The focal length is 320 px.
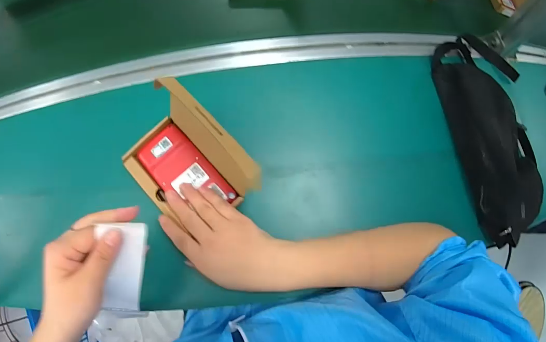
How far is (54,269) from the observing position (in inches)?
7.50

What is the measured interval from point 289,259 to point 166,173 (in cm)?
17.2

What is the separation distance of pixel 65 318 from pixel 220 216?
7.44 inches

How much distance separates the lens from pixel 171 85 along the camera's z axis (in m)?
0.278

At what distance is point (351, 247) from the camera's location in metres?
0.324

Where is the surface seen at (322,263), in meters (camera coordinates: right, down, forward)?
(0.053, 0.093, 0.316)

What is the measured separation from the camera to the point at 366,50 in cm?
44.4

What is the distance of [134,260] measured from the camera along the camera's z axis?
23.5 cm

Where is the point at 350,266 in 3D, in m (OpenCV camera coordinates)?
(0.083, 0.096, 0.316)

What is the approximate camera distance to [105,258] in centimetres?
21.4

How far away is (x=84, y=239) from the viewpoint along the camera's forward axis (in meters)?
0.209

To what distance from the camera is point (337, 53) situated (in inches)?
17.31

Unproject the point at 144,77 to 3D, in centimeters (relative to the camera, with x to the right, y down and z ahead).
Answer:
(-16.9, -12.8, 39.4)

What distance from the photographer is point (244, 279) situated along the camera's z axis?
12.26 inches
